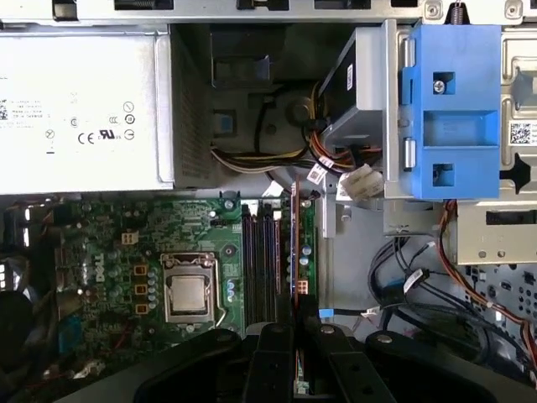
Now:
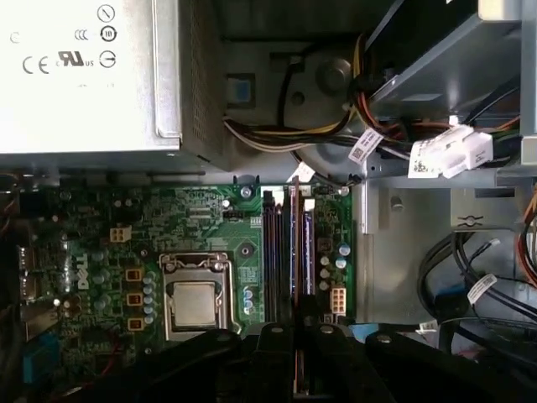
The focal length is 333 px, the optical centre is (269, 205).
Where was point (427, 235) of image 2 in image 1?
[377, 238]
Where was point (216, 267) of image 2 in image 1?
[206, 264]
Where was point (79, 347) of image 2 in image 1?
[97, 327]
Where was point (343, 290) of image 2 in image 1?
[306, 282]
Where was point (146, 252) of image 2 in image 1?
[150, 252]
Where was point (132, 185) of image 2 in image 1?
[138, 198]
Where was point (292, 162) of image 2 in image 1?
[266, 180]
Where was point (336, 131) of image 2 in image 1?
[301, 156]
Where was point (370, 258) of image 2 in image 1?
[330, 257]
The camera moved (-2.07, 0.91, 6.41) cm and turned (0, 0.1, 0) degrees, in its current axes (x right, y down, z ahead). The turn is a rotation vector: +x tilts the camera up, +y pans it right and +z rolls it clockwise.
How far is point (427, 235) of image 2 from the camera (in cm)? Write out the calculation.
In image 1: (377, 238)
Lens distortion: small
Without the rotation = (377, 238) rotated by (0, -0.1, 0) degrees = (376, 238)
Parallax in x = 376 - 427 = -51 px
Pixels from centre = 376 - 269 = 107 px
Depth = (focal length * move right - pixels from centre * move ahead) / parallax = (333 * (-2.07) - 107 * 6.41) / (-51) = (-689.31 - 685.87) / (-51) = -1375.18 / (-51) = 27.0 cm
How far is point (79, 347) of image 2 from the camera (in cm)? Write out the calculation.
In image 1: (97, 327)
Lens distortion: small
Without the rotation = (97, 327) rotated by (0, -0.1, 0) degrees = (96, 327)
Parallax in y = 327 - 347 = -20 px
Pixels from centre = 327 - 205 = 122 px
Depth = (focal length * move down - pixels from centre * move ahead) / parallax = (333 * 0.91 - 122 * 6.41) / (-20) = (303.03 - 782.02) / (-20) = -478.99 / (-20) = 23.9 cm
